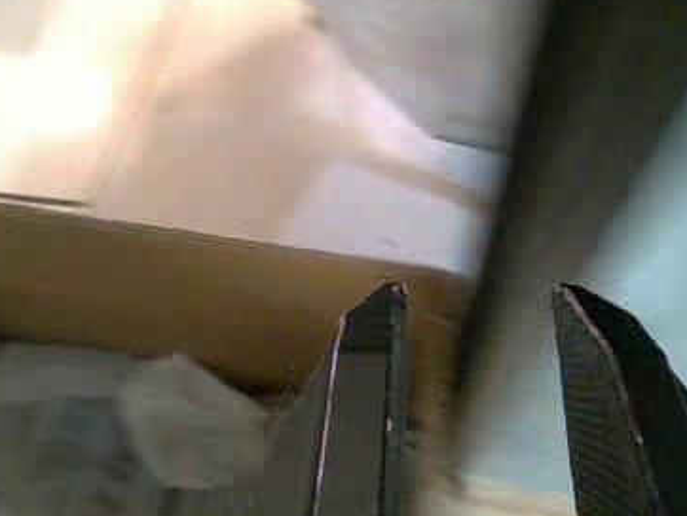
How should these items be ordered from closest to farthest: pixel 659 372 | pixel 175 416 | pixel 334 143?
pixel 659 372 < pixel 175 416 < pixel 334 143

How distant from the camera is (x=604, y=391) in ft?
0.280

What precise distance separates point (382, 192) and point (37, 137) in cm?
40.7

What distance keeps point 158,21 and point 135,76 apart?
8.0 cm

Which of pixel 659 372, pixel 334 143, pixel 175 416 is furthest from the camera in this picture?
pixel 334 143

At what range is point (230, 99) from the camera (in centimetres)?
90.9

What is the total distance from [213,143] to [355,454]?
84.3 centimetres

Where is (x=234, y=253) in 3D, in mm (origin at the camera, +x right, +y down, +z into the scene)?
(-54, -3, 400)

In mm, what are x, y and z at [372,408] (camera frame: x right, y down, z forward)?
(3, 16, 82)

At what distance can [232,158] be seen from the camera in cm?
88.4

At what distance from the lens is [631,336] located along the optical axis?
0.289 ft

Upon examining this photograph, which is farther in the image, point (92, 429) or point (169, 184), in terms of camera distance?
point (169, 184)

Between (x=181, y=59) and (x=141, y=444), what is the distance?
0.497 metres

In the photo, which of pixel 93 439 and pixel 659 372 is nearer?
pixel 659 372

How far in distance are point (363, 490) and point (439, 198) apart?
77.7 cm

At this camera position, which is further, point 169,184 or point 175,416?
point 169,184

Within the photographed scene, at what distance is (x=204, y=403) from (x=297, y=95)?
41.6cm

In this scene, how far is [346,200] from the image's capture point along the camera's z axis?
851mm

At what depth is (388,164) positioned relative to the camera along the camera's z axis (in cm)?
85.8

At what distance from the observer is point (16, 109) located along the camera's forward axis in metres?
0.934

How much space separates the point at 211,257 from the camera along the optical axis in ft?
1.340

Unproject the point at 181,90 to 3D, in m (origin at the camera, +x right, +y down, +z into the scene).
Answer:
(-0.189, -0.198, 0.921)

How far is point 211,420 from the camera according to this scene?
2.060ft
